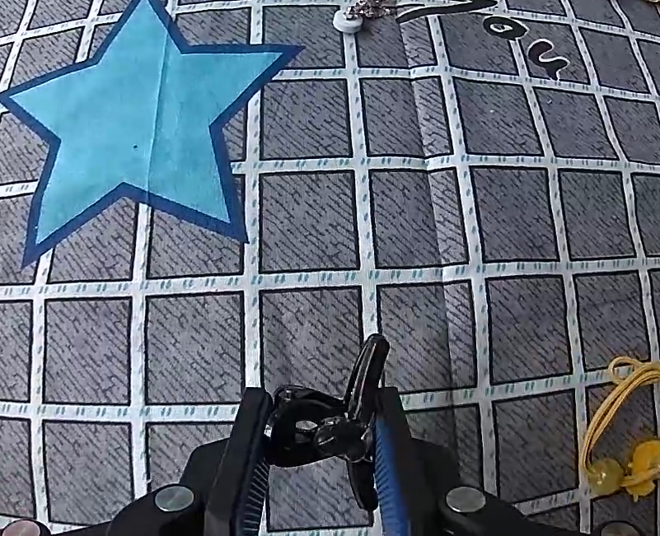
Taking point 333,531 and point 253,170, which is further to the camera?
point 253,170

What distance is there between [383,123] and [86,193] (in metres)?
0.119

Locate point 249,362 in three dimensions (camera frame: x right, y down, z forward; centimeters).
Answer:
(-2.7, 3.1, 16.4)

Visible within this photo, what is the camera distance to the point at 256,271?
0.173 m

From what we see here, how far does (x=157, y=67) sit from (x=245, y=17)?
0.148 ft

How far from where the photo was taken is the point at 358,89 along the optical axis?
19.8cm

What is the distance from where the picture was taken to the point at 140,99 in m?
0.190

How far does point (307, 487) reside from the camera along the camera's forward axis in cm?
15.5

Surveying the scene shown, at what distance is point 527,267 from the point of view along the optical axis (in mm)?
180

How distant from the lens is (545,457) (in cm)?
16.2

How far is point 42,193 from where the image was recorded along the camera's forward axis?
0.574 ft

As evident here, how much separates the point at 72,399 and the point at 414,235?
0.444 feet

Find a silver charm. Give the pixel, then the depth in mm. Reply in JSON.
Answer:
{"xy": [371, 6], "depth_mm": 211}

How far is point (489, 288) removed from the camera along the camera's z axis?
0.176m

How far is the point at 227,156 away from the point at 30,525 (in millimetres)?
148

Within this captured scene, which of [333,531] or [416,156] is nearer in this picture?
[333,531]

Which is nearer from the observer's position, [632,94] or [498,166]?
[498,166]

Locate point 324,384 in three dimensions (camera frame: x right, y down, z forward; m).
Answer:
(-0.002, 0.039, 0.165)
